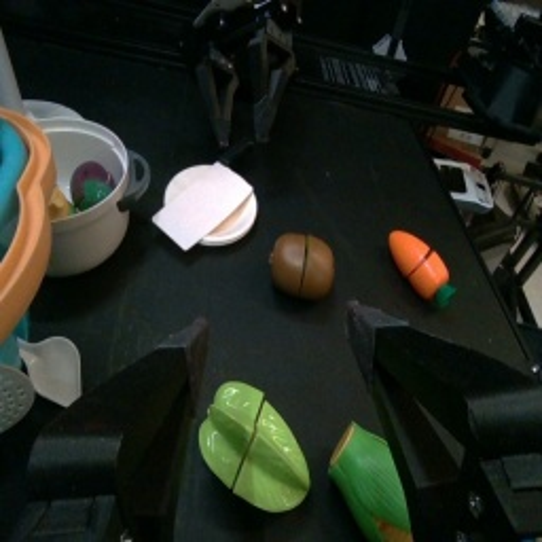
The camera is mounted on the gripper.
Input: How far is the green vegetable @ <255, 447> from me, looking through this camera?
Output: 8.6 in.
Input: Does the gap between the lens and the carrot @ <416, 261> exceed 20 in? Yes or no?
Output: No.
Input: Compared with the plate @ <185, 183>, is the brown ball-shaped fruit @ <301, 265> closer to the camera? Yes or no?
Output: Yes.
Input: Give me the depth of the white pot @ <75, 193>.
Output: 13.1 in.
Input: Verify: the point at <460, 233> has smaller depth from the camera than the point at <73, 458>. Yes or no?
Output: No.
Input: What distance is there between the brown ball-shaped fruit @ <301, 265> and the green vegetable @ <255, 447>?
Output: 5.7 in.
